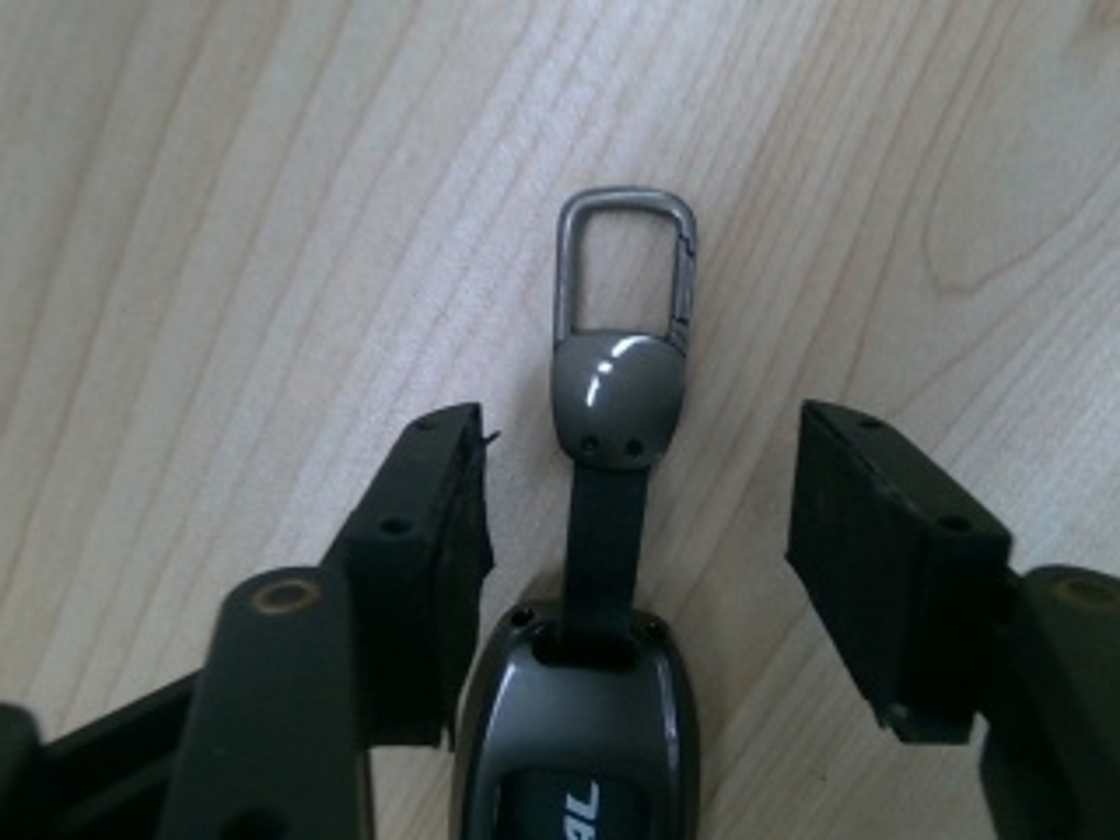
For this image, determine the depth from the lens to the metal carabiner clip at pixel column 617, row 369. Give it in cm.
11.3 centimetres

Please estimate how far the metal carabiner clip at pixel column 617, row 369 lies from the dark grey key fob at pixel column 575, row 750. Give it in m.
0.059 metres

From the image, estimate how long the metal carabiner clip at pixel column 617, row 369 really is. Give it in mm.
44 millimetres

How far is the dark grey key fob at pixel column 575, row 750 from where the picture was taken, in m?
0.117 metres

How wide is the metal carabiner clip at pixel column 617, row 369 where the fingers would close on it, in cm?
2.1 centimetres

